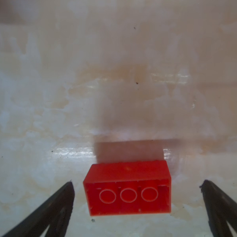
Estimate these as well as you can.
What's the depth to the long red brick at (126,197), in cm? about 10.7 cm
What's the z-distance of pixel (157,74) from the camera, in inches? about 3.7 in
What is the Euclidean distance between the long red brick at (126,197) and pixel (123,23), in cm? about 11.9 cm
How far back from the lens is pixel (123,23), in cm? about 8.7 cm
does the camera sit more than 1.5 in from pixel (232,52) yes
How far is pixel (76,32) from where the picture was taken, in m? about 0.094 m
